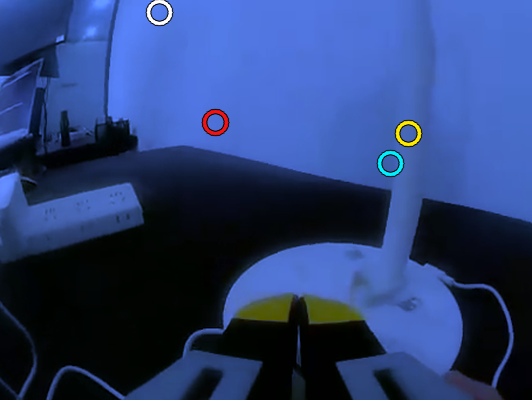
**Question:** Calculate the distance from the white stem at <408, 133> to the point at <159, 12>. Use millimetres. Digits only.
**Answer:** 1343

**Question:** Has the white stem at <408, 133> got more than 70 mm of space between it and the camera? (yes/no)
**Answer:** yes

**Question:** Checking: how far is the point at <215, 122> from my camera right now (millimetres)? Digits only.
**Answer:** 692

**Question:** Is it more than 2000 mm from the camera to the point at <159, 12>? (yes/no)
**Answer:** no

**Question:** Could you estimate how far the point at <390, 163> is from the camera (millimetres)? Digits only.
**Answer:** 367

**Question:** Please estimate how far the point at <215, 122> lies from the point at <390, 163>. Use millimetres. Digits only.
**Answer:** 507

